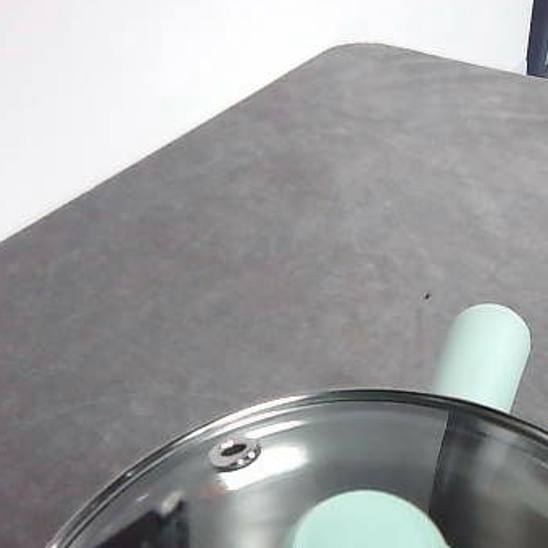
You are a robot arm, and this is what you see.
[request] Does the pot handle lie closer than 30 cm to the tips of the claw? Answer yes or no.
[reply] Yes.
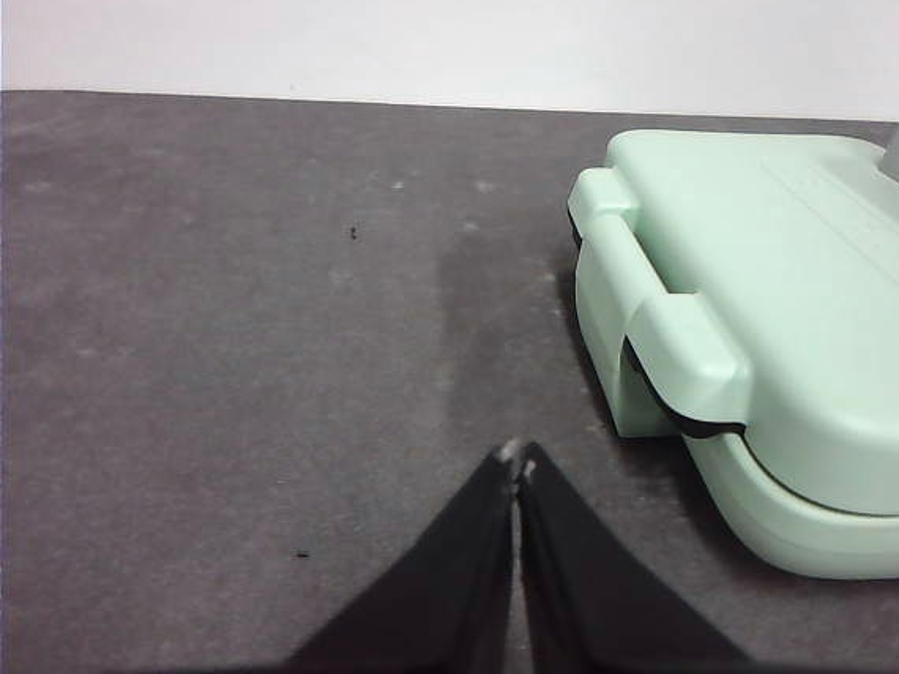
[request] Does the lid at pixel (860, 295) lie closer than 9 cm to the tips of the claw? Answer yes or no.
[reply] No.
